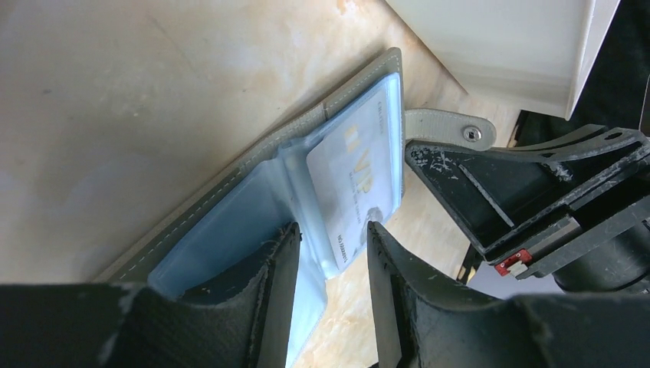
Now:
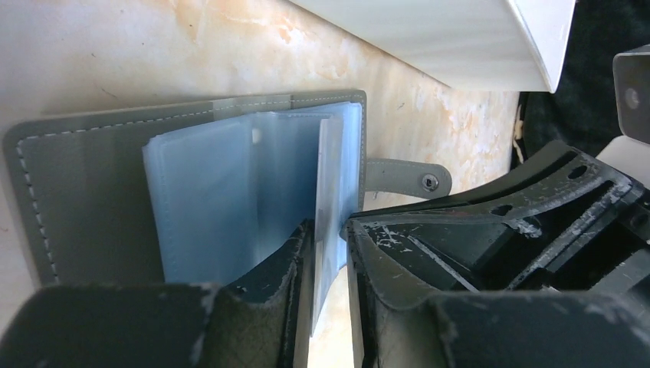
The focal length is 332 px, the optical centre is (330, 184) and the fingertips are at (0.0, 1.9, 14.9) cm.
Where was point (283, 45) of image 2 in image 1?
[337, 15]
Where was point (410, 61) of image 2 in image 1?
[444, 61]
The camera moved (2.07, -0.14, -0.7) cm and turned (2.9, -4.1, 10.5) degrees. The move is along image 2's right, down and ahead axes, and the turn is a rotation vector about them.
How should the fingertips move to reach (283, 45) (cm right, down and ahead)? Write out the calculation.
In image 1: (337, 15)
Lens distortion: small
Without the rotation = (337, 15) rotated by (-2.9, 4.1, -10.5) degrees = (332, 35)
Shift in x = 332 - 283 = 49 px
Pixels from centre = 332 - 330 = 2 px
Depth = (focal length × move right - pixels from centre × move ahead) / shift = (332 × 2.07 - 2 × (-0.7)) / 49 = (687.24 - (-1.4)) / 49 = 688.64 / 49 = 14.1 cm
Right of the camera = (x - centre x) × depth / focal length = (283 - 330) × 14.1 / 332 = -2.0 cm
Down from the camera = (y - centre y) × depth / focal length = (45 - 184) × 14.1 / 332 = -5.9 cm
Offset = (right, down, depth) - fingertips = (-2.0, -5.9, 14.1) - (0.0, 1.9, 14.9) = (-2.0, -7.8, -0.8) cm
Between the fingers? no
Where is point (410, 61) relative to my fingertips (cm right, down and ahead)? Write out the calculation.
In image 1: (444, 61)
Lens distortion: small
Without the rotation = (444, 61) rotated by (-2.9, 4.1, -10.5) degrees = (445, 56)
Shift in x = 445 - 410 = 35 px
Pixels from centre = 445 - 330 = 115 px
Depth = (focal length × move right - pixels from centre × move ahead) / shift = (332 × 2.07 - 115 × (-0.7)) / 35 = (687.24 - (-80.5)) / 35 = 767.74 / 35 = 21.9 cm
Right of the camera = (x - centre x) × depth / focal length = (410 - 330) × 21.9 / 332 = 5.3 cm
Down from the camera = (y - centre y) × depth / focal length = (61 - 184) × 21.9 / 332 = -8.1 cm
Offset = (right, down, depth) - fingertips = (5.3, -8.1, 21.9) - (0.0, 1.9, 14.9) = (5.3, -10.0, 7.0) cm
Between the fingers? no
